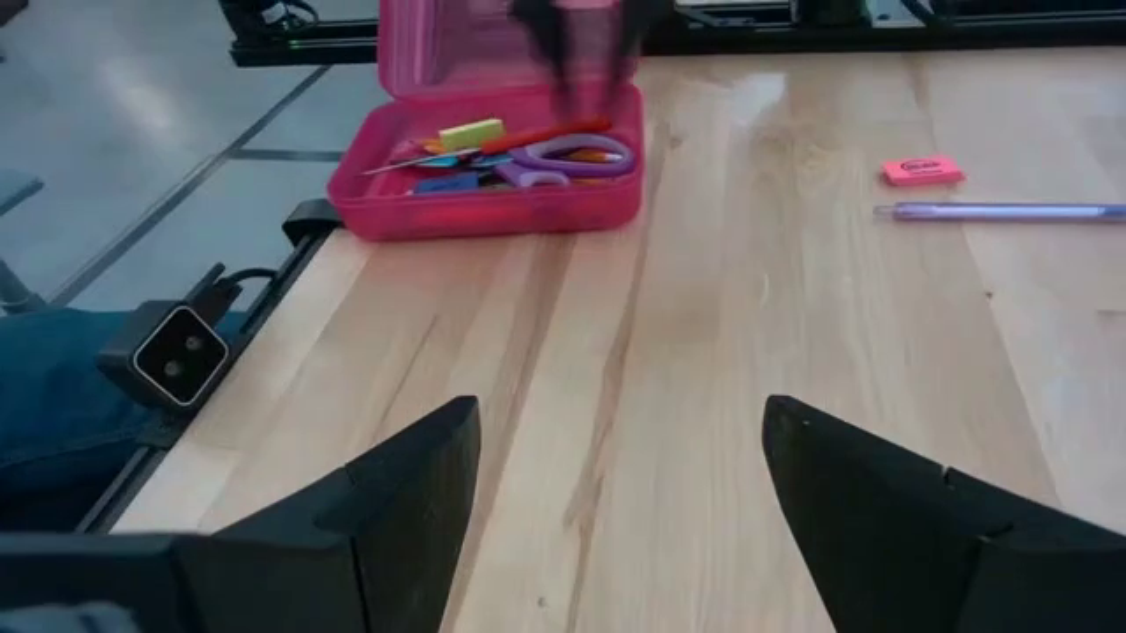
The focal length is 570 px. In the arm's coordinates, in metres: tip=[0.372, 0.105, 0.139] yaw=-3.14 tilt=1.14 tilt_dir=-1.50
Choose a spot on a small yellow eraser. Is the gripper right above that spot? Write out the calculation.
Small yellow eraser: at (463, 138)
Where the gripper would land: below the picture
Gap right in the picture ≈ -0.106 m
Gap up in the picture ≈ 0.342 m
Picture right, in the arm's axes = (cos(yaw), sin(yaw)) = (cos(-3.14), sin(-3.14)) = (-1.000, -0.002)
Picture up, in the arm's axes = (-sin(yaw), cos(yaw)) = (0.002, -1.000)
Move = gap right · picture right + gap up · picture up = -0.106 · (-1.000, -0.002) + 0.342 · (0.002, -1.000) = (0.107, -0.342) m
New position = tip + move = (0.372, 0.105) + (0.107, -0.342) = (0.479, -0.237) m
Distance to move = √(0.107² + (-0.342)²) = 0.358 m
Lined up (within 0.02 m)? 0.358 ≥ 0.02, so no
